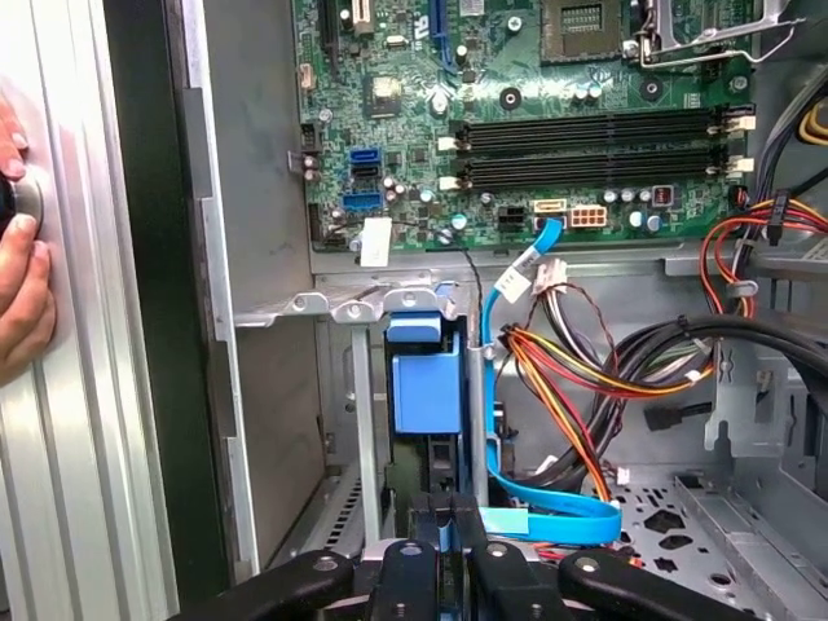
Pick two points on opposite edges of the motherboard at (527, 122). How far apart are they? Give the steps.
True size ≈ 23.3 cm
Edge pixels: (301, 125), (744, 121)
Size in pixels = √((744 − 301)² + (125 − 121)²) = 443 px
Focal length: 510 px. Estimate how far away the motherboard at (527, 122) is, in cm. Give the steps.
Depth = focal length × true size ÷ size in pixels = 510 × 23.3 ÷ 443 = 26.8 cm
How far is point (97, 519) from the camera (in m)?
0.374
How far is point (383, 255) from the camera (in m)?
0.240
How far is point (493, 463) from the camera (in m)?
0.236
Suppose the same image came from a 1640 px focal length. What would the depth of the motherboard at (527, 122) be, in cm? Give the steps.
Depth = focal length × true size ÷ size in pixels = 1640 × 23.3 ÷ 443 = 86.3 cm
